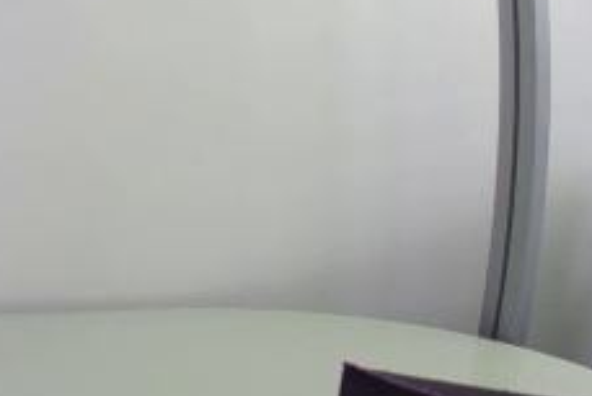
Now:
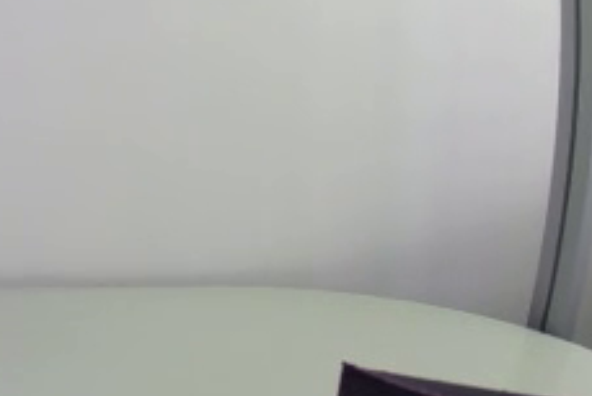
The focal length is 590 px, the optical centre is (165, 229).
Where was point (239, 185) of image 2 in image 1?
[182, 206]
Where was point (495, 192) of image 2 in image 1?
[440, 206]
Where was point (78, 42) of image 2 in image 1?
[21, 66]
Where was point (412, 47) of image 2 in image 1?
[352, 65]
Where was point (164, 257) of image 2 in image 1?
[109, 280]
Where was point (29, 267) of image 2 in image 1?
out of view
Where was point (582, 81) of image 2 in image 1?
[523, 88]
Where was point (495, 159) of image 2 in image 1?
[439, 173]
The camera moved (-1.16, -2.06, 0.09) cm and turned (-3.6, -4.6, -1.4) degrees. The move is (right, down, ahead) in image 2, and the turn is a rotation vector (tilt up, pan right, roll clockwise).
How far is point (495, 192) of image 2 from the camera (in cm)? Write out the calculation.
Same point in image 1: (440, 206)
Lens distortion: too large to triangulate
Estimated depth: about 84.0 cm
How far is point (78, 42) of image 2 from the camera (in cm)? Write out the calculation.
Same point in image 1: (21, 66)
Lens distortion: too large to triangulate
Estimated depth: about 73.7 cm
